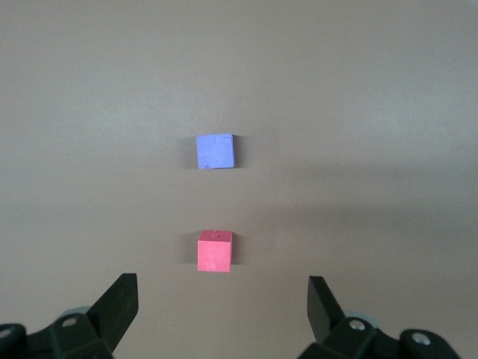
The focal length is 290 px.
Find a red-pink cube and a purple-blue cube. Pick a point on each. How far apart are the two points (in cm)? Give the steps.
Red-pink cube: pixel (215, 251), depth: about 53.2 cm
Purple-blue cube: pixel (215, 151), depth: about 50.3 cm
Offset across the image: about 18.1 cm
Depth offset = 53.2 - 50.3 = 2.9 cm
Straight-line distance = sqrt(offset across the image^2 + depth offset^2) = sqrt(18.1^2 + 2.9^2) = 18.3 cm
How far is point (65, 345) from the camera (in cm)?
9.6
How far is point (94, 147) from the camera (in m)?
0.56
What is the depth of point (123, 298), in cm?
13.5
